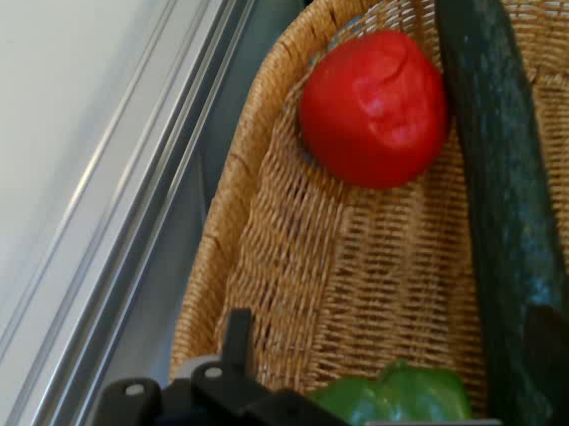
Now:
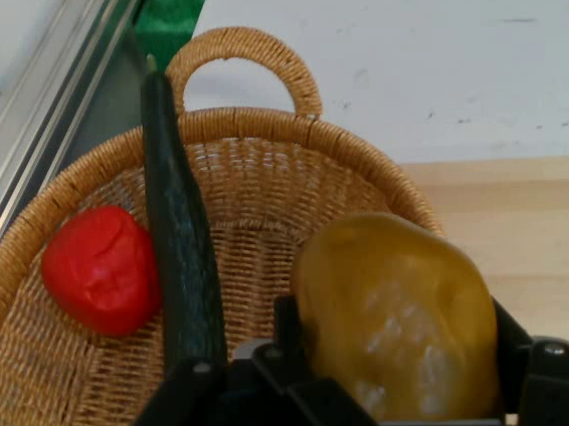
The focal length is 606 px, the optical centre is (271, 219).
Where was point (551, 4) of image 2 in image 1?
out of view
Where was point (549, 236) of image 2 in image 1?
out of view
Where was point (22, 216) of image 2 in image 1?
[282, 41]
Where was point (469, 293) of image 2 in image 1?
out of view
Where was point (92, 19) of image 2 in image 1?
out of view
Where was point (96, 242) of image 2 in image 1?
[380, 68]
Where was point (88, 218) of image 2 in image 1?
[364, 43]
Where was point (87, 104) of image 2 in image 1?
out of view
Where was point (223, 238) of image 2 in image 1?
hidden
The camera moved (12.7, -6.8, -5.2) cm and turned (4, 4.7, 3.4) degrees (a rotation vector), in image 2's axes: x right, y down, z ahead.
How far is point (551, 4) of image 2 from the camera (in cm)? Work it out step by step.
Match in image 1: out of view, so can't triangulate
Estimated depth ≈ 53.3 cm
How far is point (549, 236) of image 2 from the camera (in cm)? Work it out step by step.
Match in image 1: out of view, so can't triangulate
Estimated depth ≈ 39.3 cm
